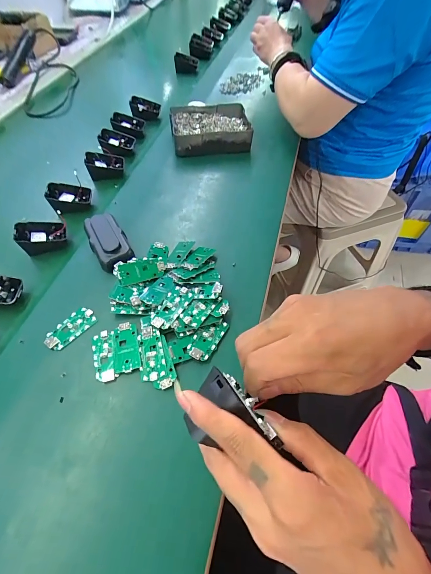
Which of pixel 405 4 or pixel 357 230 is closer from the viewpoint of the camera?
pixel 405 4

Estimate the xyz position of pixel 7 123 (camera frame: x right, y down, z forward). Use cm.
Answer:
(-51.4, -40.4, 70.8)

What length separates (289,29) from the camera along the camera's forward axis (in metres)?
1.050

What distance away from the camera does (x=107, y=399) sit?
32.2 centimetres

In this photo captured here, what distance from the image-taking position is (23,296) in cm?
40.6

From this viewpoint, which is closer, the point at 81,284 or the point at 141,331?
the point at 141,331

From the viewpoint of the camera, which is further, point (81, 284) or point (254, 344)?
point (81, 284)

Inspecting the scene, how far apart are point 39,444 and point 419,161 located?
1.347 m

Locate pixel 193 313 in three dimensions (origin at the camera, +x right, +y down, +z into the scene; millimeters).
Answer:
(-29, 34, 368)

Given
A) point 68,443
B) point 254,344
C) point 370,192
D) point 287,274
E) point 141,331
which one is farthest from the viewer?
point 287,274

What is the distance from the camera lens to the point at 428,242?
1311 mm

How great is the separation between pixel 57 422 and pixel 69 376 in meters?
0.049

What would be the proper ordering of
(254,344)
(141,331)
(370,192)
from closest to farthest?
(254,344) → (141,331) → (370,192)

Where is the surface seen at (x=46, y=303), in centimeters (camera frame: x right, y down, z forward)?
(-23.4, 2.3, 39.7)

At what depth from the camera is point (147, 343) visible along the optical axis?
1.157ft

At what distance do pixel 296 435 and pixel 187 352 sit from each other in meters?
0.191

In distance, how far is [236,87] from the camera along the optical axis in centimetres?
78.0

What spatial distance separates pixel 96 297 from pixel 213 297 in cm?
16.1

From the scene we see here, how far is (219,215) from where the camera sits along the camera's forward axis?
502 millimetres

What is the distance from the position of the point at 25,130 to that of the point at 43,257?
0.504 meters

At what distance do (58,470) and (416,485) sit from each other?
1.318ft

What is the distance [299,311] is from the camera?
0.620 ft

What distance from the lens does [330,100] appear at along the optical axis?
0.544 meters
